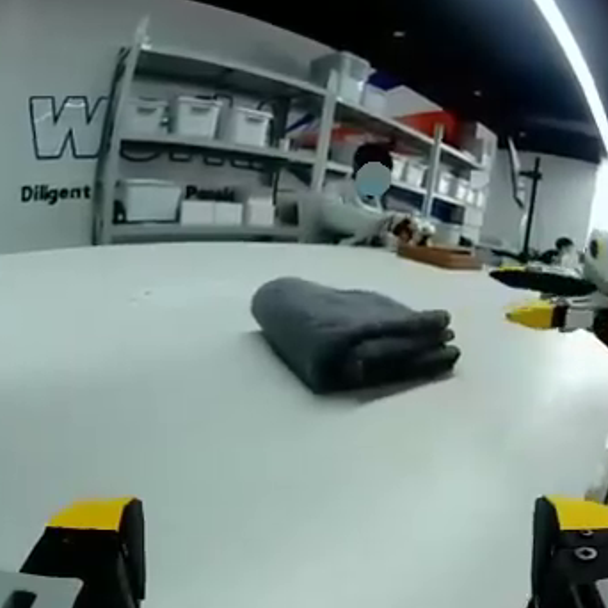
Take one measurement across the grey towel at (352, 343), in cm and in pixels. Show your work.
Physical size ≈ 21.3 cm
Opposite edges: (262, 327), (454, 362)
Size in the image = √((454 − 262)² + (362 − 327)²) = 195 px
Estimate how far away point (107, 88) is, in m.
1.851
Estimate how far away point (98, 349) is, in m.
0.339
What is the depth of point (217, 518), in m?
0.179
